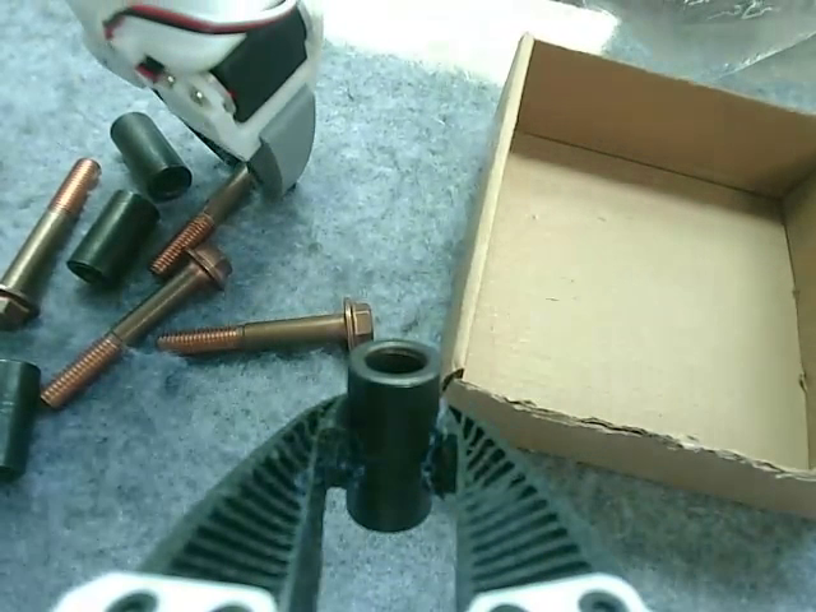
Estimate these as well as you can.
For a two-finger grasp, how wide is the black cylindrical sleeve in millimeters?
16 mm
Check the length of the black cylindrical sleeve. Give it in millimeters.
39 mm
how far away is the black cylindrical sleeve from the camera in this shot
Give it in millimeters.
109 mm
